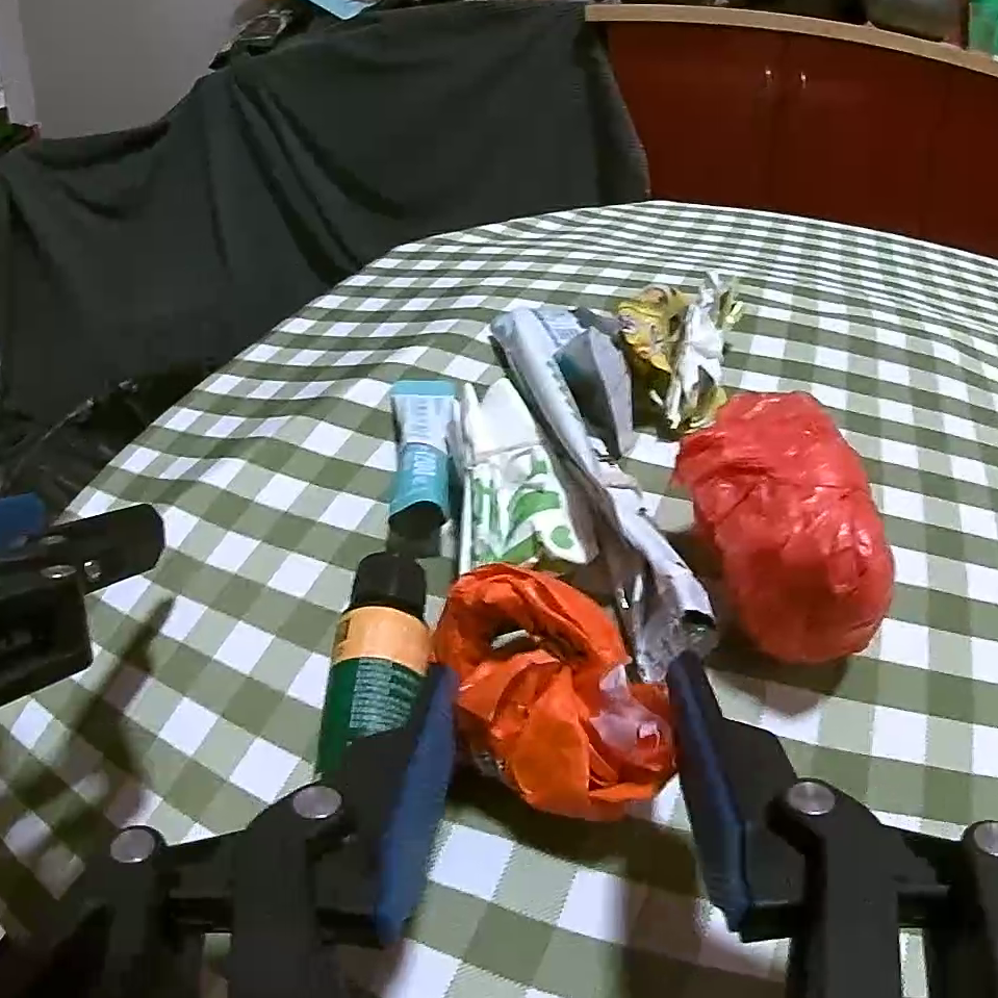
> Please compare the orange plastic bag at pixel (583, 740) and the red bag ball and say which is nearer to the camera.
the orange plastic bag
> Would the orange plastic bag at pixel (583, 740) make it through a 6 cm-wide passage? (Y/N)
Y
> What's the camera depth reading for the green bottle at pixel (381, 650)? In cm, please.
~13.2 cm
